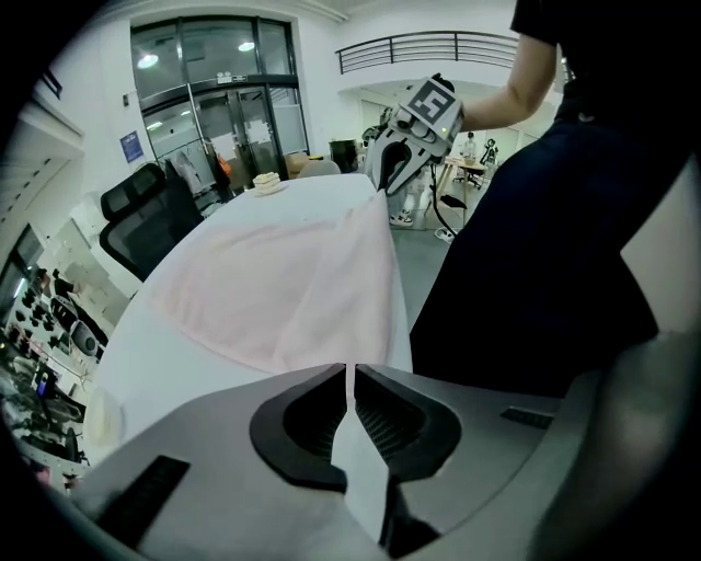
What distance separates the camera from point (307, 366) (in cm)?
16.0

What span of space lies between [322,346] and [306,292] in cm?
8.5

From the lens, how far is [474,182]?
121.58 inches

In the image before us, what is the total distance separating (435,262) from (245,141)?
4.260m

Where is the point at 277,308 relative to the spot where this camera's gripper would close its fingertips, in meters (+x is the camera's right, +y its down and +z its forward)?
(-0.106, -0.015, 0.102)

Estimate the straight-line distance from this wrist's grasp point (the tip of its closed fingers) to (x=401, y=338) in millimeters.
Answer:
84

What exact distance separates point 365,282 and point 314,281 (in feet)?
0.245

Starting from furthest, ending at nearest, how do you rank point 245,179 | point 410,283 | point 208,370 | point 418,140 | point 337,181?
point 245,179
point 410,283
point 337,181
point 418,140
point 208,370

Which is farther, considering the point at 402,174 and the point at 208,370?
the point at 402,174

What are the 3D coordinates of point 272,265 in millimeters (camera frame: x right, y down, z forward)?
(-136, -26, 271)

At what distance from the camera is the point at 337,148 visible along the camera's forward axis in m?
3.502

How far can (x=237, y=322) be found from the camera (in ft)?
0.650

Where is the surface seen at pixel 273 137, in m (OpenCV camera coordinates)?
(-1.804, -3.368, 2.939)

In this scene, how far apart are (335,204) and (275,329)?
0.373 metres

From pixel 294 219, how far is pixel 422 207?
87.29 inches

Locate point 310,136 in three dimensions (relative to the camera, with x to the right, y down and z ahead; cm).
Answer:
(-105.2, -384.8, 350.4)

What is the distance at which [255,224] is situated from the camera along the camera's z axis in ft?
1.324

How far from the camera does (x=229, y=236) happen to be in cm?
37.5

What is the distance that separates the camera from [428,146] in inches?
7.82

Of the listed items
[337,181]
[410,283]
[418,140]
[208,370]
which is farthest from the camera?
[410,283]

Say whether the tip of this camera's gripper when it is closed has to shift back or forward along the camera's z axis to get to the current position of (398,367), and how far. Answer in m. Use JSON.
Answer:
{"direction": "forward", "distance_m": 0.044}

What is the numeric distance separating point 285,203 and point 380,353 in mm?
522

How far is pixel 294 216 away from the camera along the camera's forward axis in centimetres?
40.5

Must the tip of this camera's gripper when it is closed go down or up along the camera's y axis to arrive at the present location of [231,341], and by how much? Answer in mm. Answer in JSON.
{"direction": "down", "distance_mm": 26}

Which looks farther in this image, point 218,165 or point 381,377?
point 218,165

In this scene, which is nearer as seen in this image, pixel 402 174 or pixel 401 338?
pixel 401 338

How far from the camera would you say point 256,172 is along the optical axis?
10.038 ft
